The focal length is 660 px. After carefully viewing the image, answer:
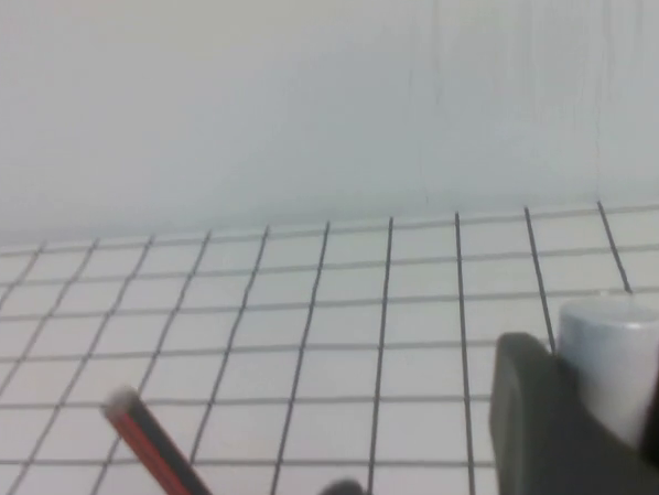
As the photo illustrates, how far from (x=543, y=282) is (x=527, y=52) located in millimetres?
148

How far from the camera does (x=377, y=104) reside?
1.531 feet

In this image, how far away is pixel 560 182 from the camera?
0.479 metres

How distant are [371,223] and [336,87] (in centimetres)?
11.1

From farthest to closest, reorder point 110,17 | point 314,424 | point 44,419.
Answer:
point 110,17 > point 44,419 > point 314,424

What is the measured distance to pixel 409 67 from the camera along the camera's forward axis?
1.472ft

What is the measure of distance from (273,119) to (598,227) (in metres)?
0.241

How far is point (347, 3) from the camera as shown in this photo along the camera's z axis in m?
0.432

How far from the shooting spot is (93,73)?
488 millimetres

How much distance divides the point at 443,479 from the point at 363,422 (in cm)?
5.5

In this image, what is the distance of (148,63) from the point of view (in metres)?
0.477

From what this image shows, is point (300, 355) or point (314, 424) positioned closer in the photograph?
point (314, 424)

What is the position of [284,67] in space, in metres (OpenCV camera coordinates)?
(-0.031, -0.124, 0.463)

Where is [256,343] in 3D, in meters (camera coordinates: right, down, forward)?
(-0.047, 0.062, 0.430)

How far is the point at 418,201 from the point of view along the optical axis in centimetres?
50.6

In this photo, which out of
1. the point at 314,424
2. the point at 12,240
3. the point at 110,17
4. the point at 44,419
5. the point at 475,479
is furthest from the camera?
the point at 12,240

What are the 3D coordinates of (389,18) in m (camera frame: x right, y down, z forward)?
(0.039, -0.148, 0.433)

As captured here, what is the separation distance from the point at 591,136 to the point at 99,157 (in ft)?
1.202

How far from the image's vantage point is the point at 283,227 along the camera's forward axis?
54.0 cm

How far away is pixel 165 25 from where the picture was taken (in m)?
0.459

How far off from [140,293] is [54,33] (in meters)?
0.195

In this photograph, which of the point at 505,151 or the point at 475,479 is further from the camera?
the point at 505,151

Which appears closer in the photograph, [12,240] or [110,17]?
[110,17]
